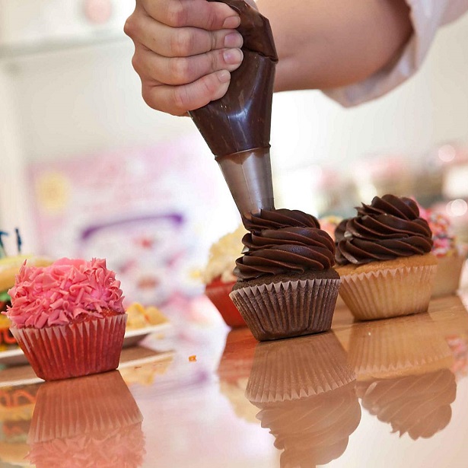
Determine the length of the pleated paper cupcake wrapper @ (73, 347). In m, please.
0.060 m.
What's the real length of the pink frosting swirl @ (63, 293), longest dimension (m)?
0.067 m.
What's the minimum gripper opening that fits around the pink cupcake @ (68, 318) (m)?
0.069 m.
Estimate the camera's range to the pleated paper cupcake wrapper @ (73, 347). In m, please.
0.657 m.
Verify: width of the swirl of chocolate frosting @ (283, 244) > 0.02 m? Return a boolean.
True
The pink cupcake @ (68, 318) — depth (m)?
0.671 m.
